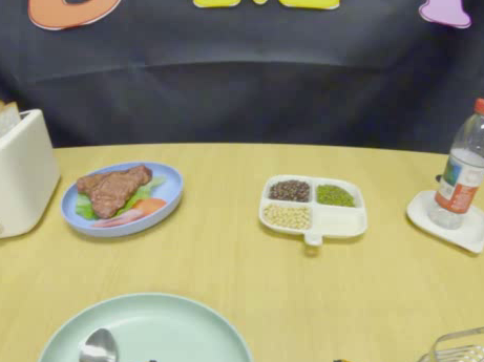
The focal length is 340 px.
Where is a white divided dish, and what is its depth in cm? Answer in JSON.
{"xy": [336, 219], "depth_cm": 47.5}
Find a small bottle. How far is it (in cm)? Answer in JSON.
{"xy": [471, 149], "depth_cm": 39.2}
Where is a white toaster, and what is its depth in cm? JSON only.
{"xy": [0, 172], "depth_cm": 35.7}
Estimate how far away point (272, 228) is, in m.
0.462
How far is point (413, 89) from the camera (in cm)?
77.8
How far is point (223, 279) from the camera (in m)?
0.398
